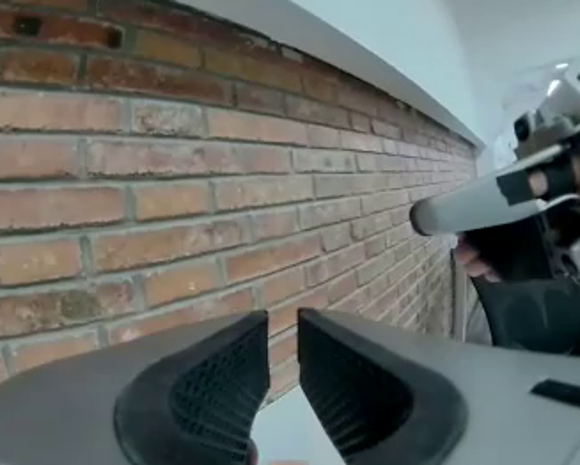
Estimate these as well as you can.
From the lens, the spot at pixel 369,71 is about 0.580 meters away.
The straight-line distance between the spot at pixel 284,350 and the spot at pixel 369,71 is 0.662 meters.
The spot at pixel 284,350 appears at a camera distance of 0.495 meters.
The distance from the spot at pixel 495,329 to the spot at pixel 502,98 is 2.730 meters.
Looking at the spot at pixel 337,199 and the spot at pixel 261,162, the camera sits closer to the spot at pixel 261,162.
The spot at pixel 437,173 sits 1.236 meters from the camera.
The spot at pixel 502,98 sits 2.182 meters from the camera.
